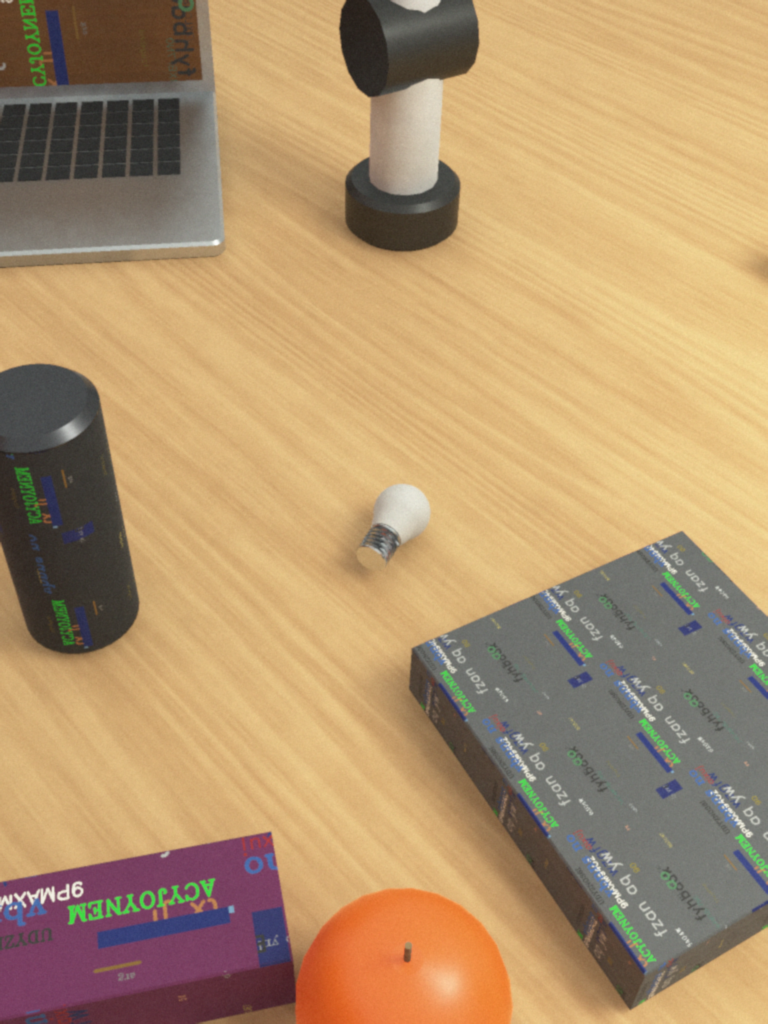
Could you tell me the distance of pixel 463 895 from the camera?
46.5cm

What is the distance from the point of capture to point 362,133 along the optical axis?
0.89 m

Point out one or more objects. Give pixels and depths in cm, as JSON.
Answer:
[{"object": "bulb", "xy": [393, 524], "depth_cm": 57.4}]

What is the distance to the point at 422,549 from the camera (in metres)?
0.59

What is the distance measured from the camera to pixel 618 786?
1.523 ft

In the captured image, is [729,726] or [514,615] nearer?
[729,726]

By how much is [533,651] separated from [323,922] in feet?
0.47

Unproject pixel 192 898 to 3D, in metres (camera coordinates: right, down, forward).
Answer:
(-0.069, 0.139, 0.421)

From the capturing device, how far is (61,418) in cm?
45.6

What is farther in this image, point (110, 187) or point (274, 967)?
point (110, 187)

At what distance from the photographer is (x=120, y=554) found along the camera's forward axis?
518mm

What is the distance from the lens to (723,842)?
0.45m

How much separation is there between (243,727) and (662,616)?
0.633 feet

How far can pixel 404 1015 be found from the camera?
36.7 centimetres

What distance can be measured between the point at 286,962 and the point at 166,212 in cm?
53.0

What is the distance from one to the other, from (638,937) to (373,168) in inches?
20.36

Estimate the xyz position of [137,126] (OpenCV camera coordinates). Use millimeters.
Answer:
(-181, -283, 862)

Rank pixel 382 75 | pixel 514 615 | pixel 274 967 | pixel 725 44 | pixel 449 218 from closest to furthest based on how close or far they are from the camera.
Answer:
1. pixel 274 967
2. pixel 514 615
3. pixel 382 75
4. pixel 449 218
5. pixel 725 44
